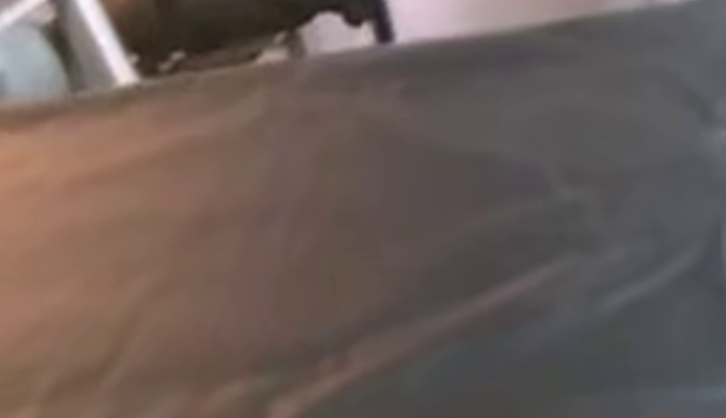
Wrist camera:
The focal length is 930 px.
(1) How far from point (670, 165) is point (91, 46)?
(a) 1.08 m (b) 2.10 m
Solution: (a) 1.08 m
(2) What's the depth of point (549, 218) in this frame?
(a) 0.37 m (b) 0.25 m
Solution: (a) 0.37 m
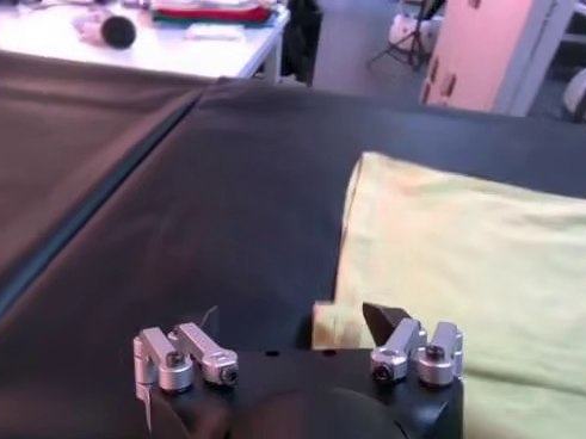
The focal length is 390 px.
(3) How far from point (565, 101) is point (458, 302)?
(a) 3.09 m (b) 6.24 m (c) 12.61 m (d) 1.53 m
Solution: (a) 3.09 m
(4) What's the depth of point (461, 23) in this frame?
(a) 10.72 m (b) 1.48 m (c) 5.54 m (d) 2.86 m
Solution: (b) 1.48 m
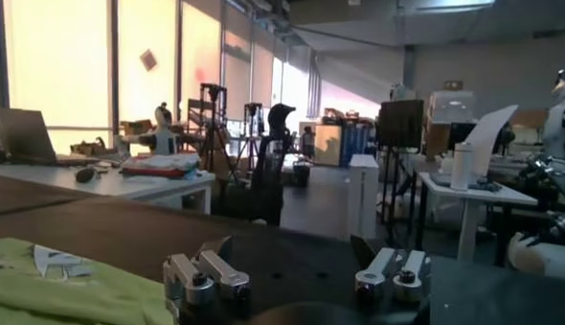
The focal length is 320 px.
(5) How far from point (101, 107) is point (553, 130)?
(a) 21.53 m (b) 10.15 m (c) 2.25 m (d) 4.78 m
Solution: (d) 4.78 m
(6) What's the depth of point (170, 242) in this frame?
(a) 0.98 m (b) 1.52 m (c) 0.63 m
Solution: (c) 0.63 m
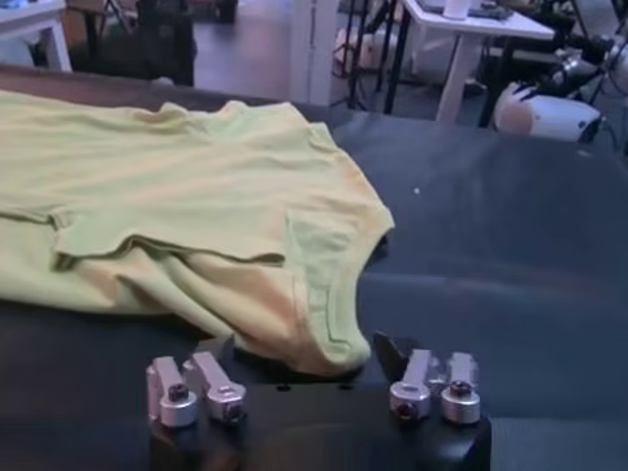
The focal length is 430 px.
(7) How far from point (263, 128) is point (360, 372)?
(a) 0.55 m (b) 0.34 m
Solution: (b) 0.34 m
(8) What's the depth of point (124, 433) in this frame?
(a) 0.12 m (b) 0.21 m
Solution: (b) 0.21 m
